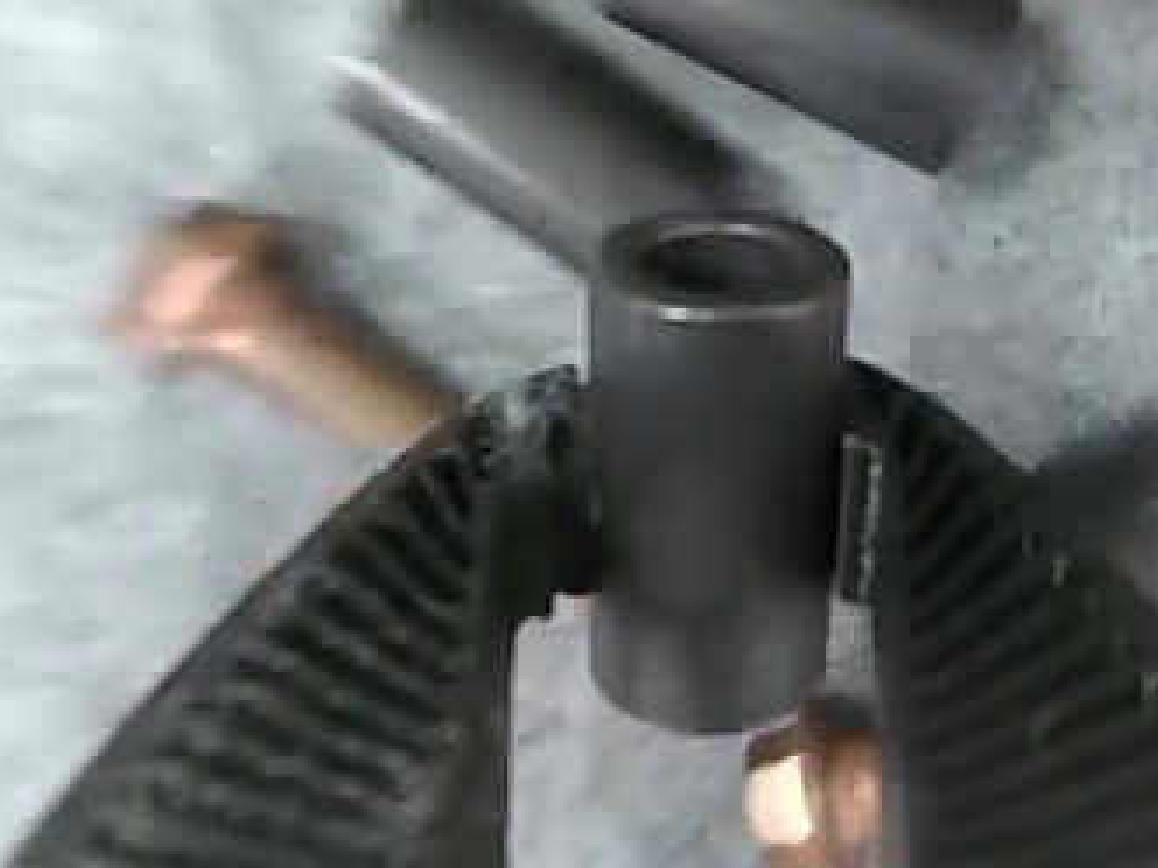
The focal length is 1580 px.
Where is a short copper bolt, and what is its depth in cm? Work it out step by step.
Location: (215, 292)
Edge pixels: (145, 256), (446, 389)
Apparent size = √((446 - 145)² + (389 - 256)²) = 329 px
Physical size ≈ 3.5 cm
Distance from the camera = focal length · physical size / apparent size = 1580 · 3.5 / 329 = 16.8 cm
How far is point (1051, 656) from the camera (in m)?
0.098
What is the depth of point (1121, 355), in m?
0.162
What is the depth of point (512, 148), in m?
0.150
